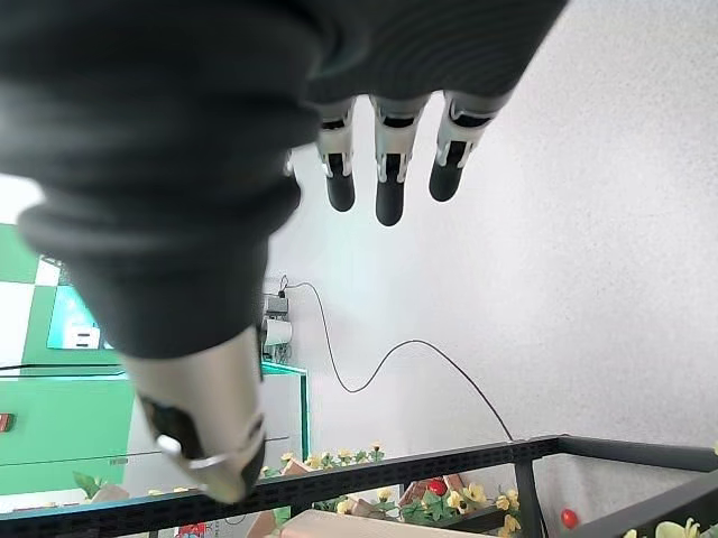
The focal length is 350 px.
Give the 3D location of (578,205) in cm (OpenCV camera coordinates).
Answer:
(48.8, -16.6, 73.6)

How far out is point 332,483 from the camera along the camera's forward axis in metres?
0.478

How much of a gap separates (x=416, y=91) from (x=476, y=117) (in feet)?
0.162

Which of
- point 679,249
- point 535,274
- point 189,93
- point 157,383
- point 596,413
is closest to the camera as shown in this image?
point 189,93

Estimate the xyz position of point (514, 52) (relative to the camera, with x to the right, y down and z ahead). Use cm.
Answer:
(3.5, -4.8, 7.3)

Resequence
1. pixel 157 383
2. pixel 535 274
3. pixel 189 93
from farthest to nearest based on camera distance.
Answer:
pixel 535 274 → pixel 157 383 → pixel 189 93

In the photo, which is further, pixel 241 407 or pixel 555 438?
pixel 555 438

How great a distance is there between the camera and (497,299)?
895 mm

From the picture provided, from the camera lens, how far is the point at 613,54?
697mm

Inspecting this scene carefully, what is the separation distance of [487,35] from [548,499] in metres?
0.915

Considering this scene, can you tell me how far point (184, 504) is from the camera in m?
0.400

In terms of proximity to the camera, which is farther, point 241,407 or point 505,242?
point 505,242

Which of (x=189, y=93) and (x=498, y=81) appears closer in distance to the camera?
(x=189, y=93)

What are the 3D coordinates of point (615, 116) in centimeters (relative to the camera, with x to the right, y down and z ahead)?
(52.9, -32.9, 68.5)

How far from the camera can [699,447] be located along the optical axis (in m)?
0.517

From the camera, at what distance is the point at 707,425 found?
523 mm

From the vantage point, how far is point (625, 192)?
0.660m

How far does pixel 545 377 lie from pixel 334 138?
795 mm

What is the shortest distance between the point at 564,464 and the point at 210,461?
2.795ft

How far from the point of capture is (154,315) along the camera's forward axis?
57 mm

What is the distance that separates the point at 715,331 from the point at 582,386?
227 millimetres

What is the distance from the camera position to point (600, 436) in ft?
2.144

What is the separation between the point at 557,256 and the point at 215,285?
2.822 ft
